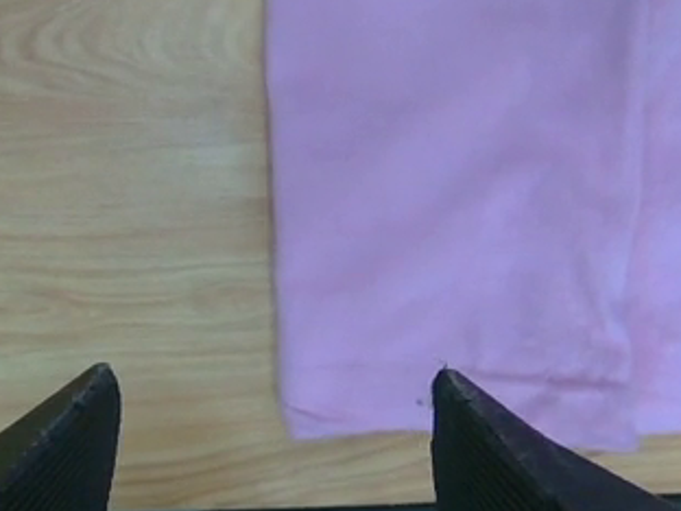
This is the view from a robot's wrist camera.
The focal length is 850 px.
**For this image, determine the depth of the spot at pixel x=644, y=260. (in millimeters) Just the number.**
275

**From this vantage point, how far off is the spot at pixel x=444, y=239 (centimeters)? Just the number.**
27.4

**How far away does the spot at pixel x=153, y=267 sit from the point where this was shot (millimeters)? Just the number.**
278

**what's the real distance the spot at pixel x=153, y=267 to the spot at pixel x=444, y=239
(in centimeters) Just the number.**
9.5

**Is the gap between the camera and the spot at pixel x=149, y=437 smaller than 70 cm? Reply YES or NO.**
YES.

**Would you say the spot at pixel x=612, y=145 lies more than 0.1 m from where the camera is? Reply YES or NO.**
YES.

